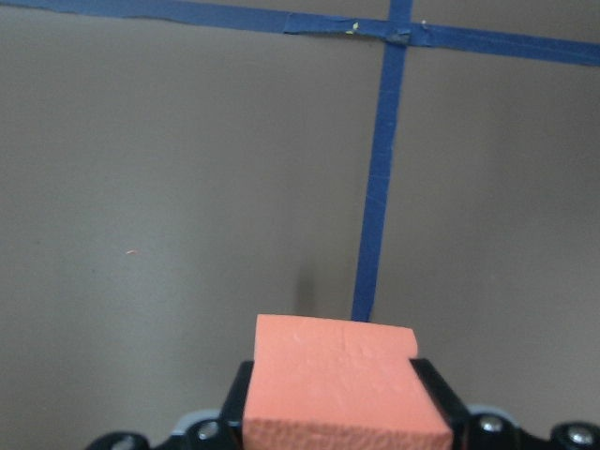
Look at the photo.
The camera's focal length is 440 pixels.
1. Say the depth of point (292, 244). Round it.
roughly 21 cm
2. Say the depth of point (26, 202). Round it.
roughly 21 cm
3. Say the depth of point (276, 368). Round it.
roughly 15 cm
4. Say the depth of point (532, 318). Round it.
roughly 21 cm
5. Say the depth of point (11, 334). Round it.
roughly 22 cm
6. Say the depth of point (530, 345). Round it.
roughly 21 cm
